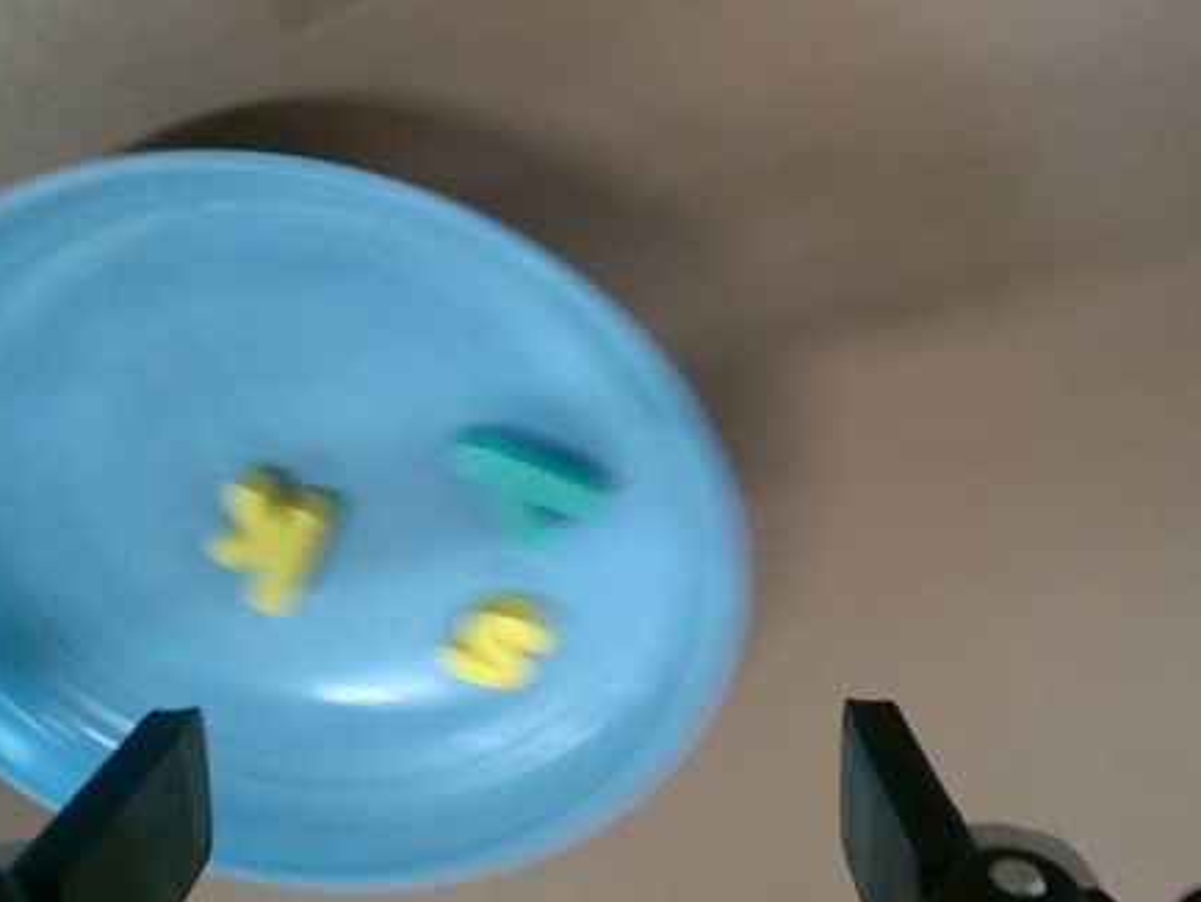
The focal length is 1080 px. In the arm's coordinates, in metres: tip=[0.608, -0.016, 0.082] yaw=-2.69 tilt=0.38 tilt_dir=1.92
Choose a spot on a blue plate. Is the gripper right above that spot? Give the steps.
Blue plate: at (120, 336)
Spot straight below the gripper: (563, 435)
Offset right in the picture ≈ -0.094 m
Offset up in the picture ≈ 0.027 m
Picture right, in the arm's axes = (cos(yaw), sin(yaw)) = (cos(-2.69), sin(-2.69)) = (-0.900, -0.436)
Picture up, in the arm's axes = (-sin(yaw), cos(yaw)) = (0.436, -0.900)
Move = offset right × picture right + offset up × picture up = -0.094 × (-0.900, -0.436) + 0.027 × (0.436, -0.900) = (0.096, 0.017) m
Goal = tip + move = (0.608, -0.016) + (0.096, 0.017) = (0.704, 0.001) m
Distance to move = √(0.096² + 0.017²) = 0.097 m
Lined up (within 0.02 m)? 0.097 ≥ 0.02, so no
